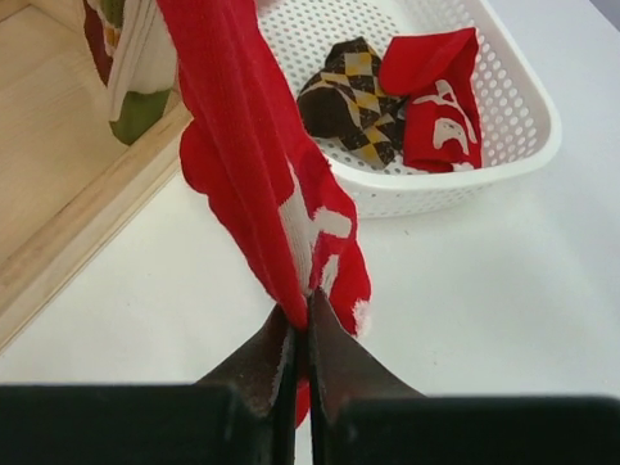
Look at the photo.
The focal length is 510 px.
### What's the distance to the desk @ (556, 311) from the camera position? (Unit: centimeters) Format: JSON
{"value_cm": 41.7}

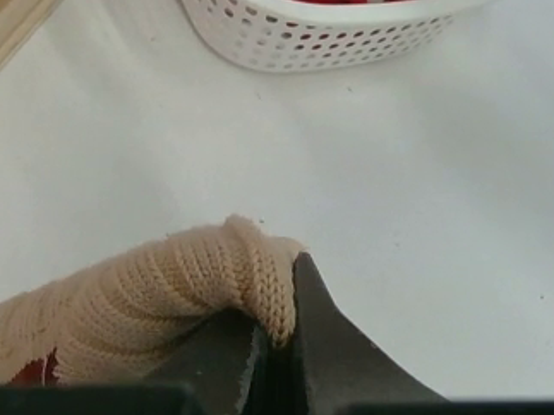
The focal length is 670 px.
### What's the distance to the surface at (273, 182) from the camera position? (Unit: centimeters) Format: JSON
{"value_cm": 39.6}

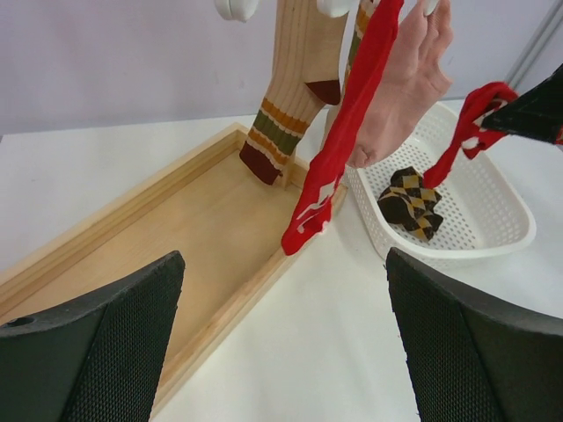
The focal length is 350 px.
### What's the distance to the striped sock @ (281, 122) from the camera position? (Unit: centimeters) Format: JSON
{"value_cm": 44.8}

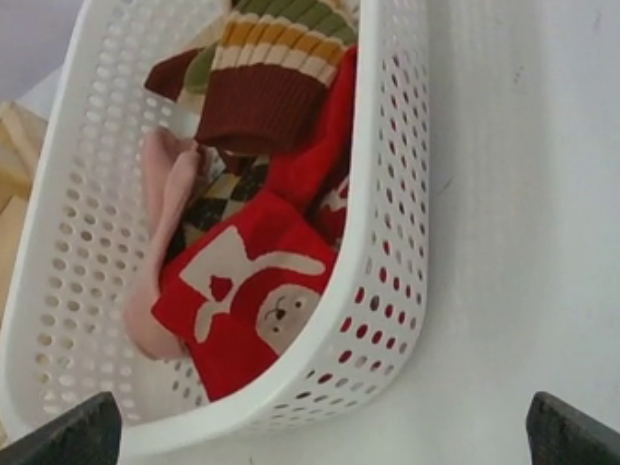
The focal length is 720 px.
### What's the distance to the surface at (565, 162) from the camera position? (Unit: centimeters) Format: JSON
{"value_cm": 30.8}

